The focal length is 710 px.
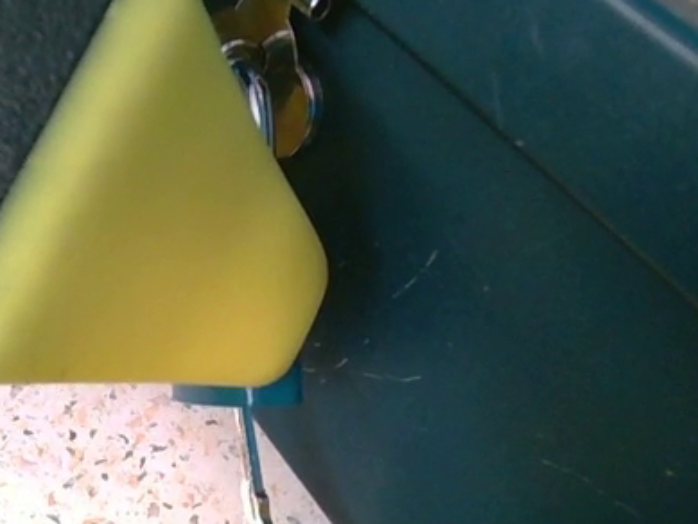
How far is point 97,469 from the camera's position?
159 millimetres

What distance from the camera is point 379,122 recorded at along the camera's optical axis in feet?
0.264

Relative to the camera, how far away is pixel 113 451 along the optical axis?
6.37 inches

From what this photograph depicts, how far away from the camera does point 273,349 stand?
2.82 inches

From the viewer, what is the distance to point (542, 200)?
69 millimetres

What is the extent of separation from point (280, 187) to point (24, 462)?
12.9 centimetres

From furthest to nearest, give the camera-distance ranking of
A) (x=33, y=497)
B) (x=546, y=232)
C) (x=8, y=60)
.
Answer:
(x=33, y=497), (x=546, y=232), (x=8, y=60)

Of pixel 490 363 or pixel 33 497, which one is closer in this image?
pixel 490 363

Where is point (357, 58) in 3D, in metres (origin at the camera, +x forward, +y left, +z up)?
(0.079, -0.001, 0.022)

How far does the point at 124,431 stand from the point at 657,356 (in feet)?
0.437

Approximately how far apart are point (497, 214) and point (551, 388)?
1.9cm

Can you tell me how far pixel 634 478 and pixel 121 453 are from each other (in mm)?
125

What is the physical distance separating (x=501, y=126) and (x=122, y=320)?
0.037 m

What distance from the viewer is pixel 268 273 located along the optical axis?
2.64 inches

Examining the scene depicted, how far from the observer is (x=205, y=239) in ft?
0.195

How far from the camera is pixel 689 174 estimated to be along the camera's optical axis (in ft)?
0.178

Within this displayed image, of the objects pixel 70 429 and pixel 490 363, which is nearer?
pixel 490 363

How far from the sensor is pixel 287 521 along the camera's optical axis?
159mm

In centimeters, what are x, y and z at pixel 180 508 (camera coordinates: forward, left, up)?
(15.7, 3.9, -5.8)

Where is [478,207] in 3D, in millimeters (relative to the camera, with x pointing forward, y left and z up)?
(75, -13, 5)

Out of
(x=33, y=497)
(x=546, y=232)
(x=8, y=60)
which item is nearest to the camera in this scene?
(x=8, y=60)

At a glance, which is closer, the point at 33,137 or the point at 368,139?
the point at 33,137
